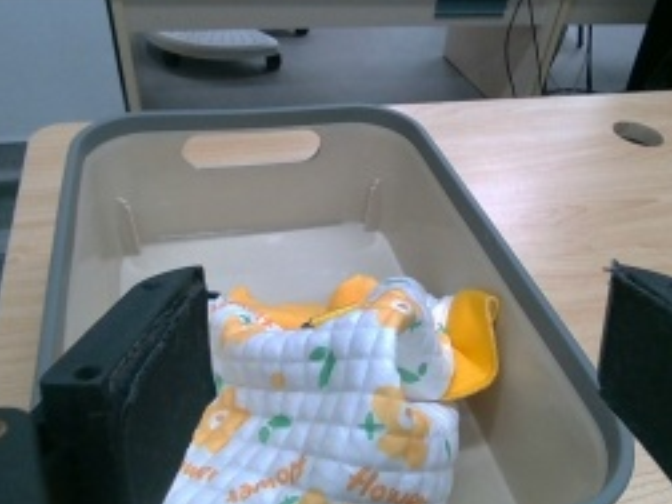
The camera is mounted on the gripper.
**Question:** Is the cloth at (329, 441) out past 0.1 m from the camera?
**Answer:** yes

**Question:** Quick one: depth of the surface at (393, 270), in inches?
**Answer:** 14.8 in

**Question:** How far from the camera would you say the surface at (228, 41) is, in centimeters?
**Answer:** 173.4 cm

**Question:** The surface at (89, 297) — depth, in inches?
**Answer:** 10.5 in

